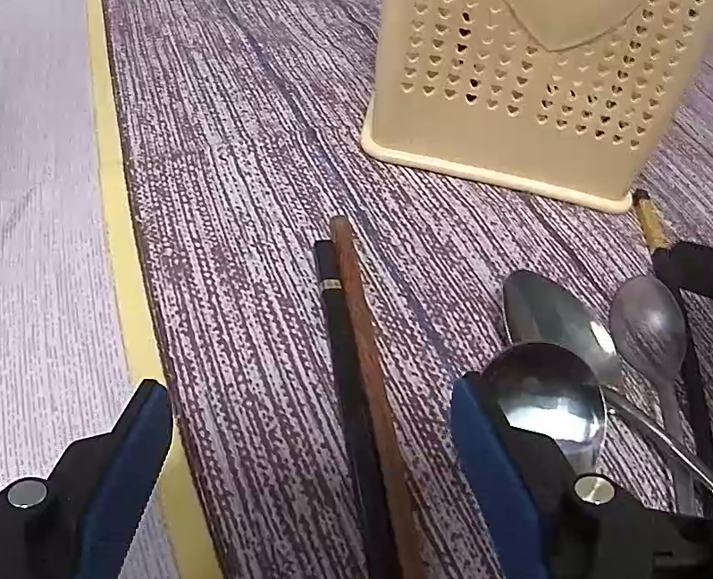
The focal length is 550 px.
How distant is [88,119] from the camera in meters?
0.23

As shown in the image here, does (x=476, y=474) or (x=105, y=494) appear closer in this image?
(x=105, y=494)

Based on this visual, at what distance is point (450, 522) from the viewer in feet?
0.46

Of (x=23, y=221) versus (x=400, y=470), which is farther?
(x=23, y=221)

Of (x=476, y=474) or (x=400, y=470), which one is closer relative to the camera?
(x=476, y=474)

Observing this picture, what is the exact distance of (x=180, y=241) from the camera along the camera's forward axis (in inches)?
7.57

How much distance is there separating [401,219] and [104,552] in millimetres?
170

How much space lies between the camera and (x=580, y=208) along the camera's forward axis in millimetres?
234

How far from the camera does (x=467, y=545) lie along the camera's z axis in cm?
13.7

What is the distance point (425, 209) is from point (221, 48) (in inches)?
6.56

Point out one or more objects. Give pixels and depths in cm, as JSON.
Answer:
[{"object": "cream perforated utensil holder", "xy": [561, 1], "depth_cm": 16.6}, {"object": "desk", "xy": [239, 72], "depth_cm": 27.3}]

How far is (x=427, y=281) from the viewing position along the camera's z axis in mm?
195

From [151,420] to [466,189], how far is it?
171 millimetres

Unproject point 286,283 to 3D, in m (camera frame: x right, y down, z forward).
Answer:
(-0.024, -0.002, 0.186)

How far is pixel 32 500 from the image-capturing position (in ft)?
0.22

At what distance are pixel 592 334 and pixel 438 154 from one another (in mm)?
107

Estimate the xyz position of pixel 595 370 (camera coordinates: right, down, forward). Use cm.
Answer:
(7.7, 2.7, 16.3)

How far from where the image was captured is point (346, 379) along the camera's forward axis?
163 millimetres
